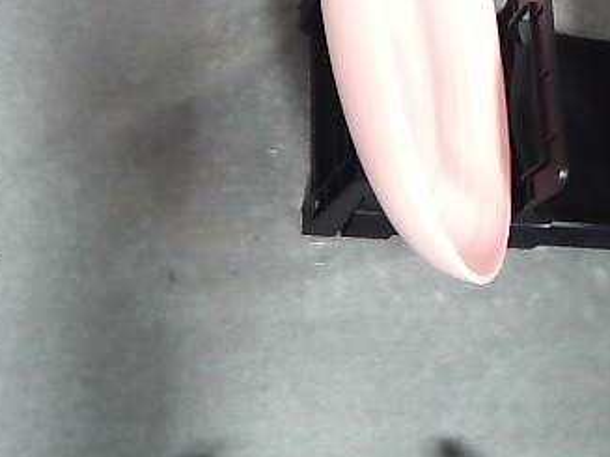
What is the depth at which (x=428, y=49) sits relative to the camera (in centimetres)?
38.5

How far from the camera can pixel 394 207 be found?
0.881ft

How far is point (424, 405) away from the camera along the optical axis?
1.263 ft

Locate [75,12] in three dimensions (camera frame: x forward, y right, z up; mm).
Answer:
(398, -105, 99)

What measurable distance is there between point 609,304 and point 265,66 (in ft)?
0.688

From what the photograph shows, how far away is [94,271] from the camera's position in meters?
0.365

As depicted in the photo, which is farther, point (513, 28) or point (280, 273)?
point (513, 28)

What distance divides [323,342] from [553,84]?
151 mm

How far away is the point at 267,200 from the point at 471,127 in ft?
0.325

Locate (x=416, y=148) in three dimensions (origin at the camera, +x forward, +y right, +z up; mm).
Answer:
(265, 35, 25)

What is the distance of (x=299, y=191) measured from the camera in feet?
1.318

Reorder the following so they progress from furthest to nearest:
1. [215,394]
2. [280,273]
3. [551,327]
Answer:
1. [551,327]
2. [280,273]
3. [215,394]

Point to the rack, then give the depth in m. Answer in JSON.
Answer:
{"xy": [596, 144], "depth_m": 0.442}

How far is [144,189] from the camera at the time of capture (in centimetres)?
38.2

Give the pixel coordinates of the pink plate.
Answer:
(411,40)

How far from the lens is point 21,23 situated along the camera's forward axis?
0.390 m

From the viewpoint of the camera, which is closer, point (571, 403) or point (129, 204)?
point (129, 204)

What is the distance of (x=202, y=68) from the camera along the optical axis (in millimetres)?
407

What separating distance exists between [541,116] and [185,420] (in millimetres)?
201
